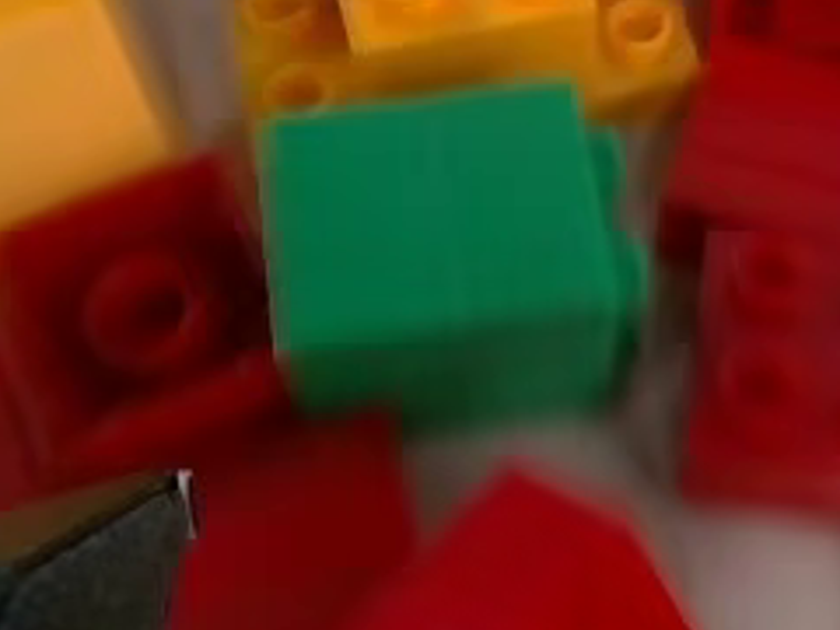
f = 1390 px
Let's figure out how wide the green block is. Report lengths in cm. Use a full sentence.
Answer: The estimated width of the green block is 3.8 cm.
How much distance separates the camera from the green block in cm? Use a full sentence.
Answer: Relative to the camera, the green block sits at a depth of 14.4 cm.
